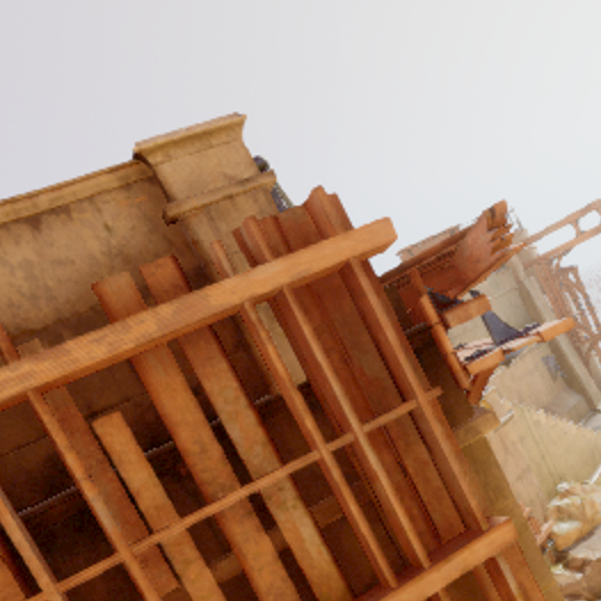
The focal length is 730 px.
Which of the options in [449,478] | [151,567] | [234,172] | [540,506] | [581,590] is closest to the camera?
[151,567]

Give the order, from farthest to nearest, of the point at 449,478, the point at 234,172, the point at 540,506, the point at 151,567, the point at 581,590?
1. the point at 540,506
2. the point at 581,590
3. the point at 234,172
4. the point at 449,478
5. the point at 151,567

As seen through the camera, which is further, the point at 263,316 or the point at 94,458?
the point at 263,316

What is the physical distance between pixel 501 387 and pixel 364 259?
1775 cm

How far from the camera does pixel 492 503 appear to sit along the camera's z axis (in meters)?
4.40

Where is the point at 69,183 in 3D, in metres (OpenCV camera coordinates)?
(-1.14, -0.55, 4.38)

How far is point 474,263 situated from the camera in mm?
4795

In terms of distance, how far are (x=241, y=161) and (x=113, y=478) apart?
6.24 ft

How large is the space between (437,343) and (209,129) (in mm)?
1733

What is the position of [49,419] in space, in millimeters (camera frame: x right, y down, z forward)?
(-1128, 581, 3697)

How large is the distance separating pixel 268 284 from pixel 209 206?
68cm

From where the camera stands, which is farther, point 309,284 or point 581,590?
point 581,590

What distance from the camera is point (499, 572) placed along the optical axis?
401 centimetres

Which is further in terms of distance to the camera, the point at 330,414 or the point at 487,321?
the point at 487,321

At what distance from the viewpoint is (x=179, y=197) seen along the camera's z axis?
175 inches

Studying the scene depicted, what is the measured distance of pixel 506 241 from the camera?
407 centimetres

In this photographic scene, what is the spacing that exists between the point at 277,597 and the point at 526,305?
22678mm

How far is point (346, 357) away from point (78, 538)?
1701 millimetres

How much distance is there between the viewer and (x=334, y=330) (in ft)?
14.2

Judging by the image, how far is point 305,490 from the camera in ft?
13.7

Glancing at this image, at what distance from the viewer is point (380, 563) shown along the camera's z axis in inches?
151

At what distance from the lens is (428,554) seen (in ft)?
13.5

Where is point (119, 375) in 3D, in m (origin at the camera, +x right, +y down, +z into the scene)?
(-0.93, 0.44, 4.23)
